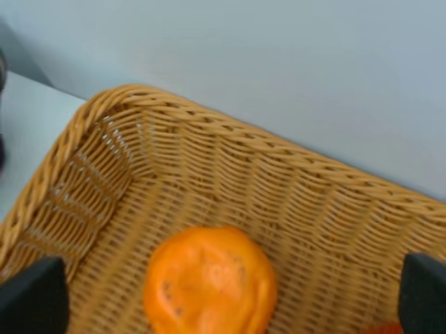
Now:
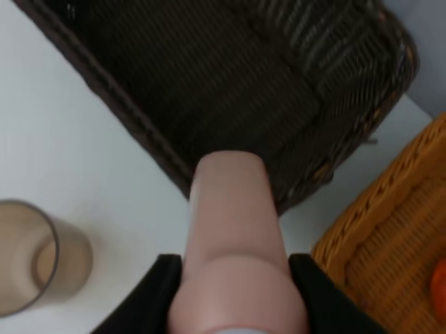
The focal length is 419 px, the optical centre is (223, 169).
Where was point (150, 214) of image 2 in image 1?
out of view
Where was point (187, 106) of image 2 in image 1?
out of view
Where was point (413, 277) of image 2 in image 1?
on the gripper
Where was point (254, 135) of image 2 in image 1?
out of view
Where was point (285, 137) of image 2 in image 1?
out of view
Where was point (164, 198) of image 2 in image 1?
out of view
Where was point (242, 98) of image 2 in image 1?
out of view
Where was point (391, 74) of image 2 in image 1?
out of view
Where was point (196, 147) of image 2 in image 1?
out of view
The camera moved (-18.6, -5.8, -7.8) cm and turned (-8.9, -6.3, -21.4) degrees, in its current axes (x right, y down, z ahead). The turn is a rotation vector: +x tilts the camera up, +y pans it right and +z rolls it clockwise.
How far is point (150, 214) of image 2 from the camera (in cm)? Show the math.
Match in image 1: out of view, so can't triangulate
Depth ≈ 36.0 cm
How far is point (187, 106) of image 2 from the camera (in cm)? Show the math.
Match in image 1: out of view, so can't triangulate
Depth ≈ 37.7 cm
